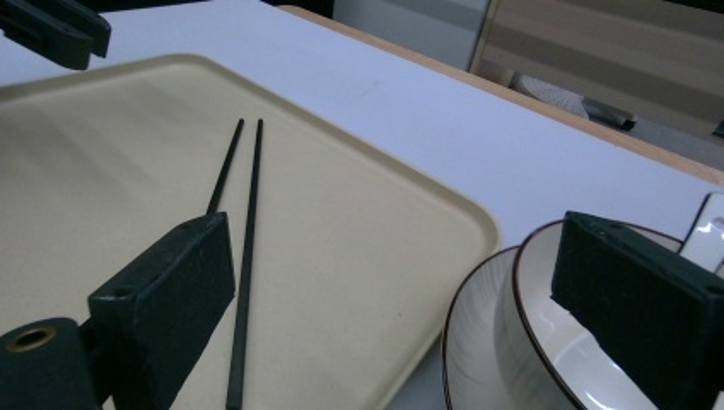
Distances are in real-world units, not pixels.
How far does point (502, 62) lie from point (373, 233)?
4.561 ft

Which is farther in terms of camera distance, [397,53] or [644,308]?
[397,53]

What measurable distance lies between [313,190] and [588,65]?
1.325 m

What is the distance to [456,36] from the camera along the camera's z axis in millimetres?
1401

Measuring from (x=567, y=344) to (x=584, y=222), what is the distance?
0.099 metres

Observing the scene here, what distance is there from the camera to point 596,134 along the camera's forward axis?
17.09 inches

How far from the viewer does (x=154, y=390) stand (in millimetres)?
62

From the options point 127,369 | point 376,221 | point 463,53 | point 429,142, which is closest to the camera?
point 127,369

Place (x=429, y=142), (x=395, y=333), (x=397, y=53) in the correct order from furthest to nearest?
(x=397, y=53) > (x=429, y=142) > (x=395, y=333)

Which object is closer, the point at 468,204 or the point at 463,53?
the point at 468,204

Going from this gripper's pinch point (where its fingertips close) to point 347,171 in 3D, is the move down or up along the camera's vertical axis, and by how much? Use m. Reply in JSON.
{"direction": "up", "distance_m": 0.032}

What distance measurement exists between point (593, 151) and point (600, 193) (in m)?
0.076

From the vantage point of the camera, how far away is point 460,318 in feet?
0.560

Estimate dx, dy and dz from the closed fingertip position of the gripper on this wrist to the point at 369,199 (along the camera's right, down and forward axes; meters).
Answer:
(-0.003, -0.010, 0.152)

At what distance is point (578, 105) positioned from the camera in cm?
168.1

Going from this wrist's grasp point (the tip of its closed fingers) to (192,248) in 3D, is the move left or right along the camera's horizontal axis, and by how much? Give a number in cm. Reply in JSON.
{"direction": "left", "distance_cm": 4.2}

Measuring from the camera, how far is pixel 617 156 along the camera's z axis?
361 millimetres

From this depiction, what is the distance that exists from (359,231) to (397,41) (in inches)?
58.98

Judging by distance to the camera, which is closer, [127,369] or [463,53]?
[127,369]

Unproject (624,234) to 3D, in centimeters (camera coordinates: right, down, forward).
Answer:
(5.7, 0.7, 7.9)

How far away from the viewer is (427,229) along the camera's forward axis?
247 mm

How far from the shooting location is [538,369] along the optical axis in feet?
0.371

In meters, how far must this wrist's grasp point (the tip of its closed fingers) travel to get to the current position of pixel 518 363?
0.065

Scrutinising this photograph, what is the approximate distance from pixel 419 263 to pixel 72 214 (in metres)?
0.210

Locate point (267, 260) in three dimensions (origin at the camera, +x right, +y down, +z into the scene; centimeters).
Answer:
(-5.4, 3.2, 21.1)

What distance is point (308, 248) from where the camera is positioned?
0.222m

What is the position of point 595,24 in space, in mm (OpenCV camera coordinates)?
(740, -569, 1165)
